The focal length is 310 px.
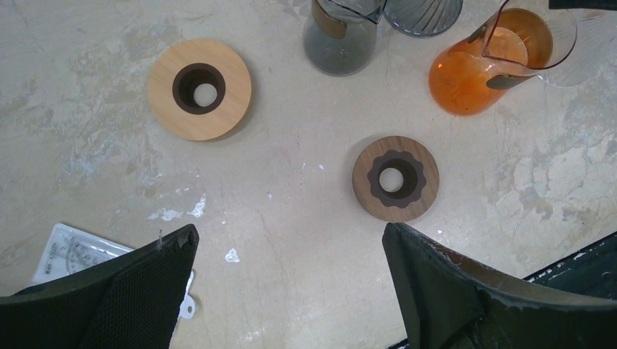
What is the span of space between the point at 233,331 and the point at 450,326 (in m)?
0.338

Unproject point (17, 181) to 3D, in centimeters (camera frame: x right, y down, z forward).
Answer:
(-35.6, 0.5, 37.2)

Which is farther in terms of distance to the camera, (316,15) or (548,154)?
(548,154)

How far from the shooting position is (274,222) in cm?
37.8

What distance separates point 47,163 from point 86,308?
1.324 ft

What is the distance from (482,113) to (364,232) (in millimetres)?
212

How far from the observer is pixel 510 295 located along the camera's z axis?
7.1 cm

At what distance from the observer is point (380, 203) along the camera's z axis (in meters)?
0.355

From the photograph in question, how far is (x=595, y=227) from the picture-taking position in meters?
0.388

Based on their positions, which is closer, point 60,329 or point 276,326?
point 60,329

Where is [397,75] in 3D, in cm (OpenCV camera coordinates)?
(10.6, -12.9, 39.2)

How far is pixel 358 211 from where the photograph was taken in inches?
15.01

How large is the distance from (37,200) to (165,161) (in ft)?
0.522

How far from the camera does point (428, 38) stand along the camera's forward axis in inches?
15.61

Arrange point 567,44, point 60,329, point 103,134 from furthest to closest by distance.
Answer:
1. point 103,134
2. point 567,44
3. point 60,329

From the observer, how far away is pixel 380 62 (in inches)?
15.47

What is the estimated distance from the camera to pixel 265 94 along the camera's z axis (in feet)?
1.268
